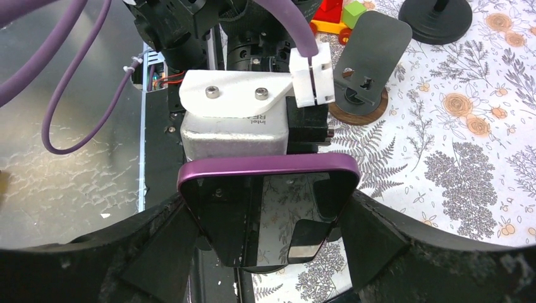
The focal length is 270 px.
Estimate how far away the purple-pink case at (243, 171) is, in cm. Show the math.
Actual span ~ 6.4 cm
Edge pixels: (178, 175), (357, 166)
Span in pixels = sqrt((357 - 178)**2 + (175 - 166)**2) = 179 px
Distance = focal length * actual span / span in pixels = 270 * 6.4 / 179 = 9.7 cm
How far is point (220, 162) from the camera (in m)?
0.096
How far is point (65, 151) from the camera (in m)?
0.359
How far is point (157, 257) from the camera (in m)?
0.089
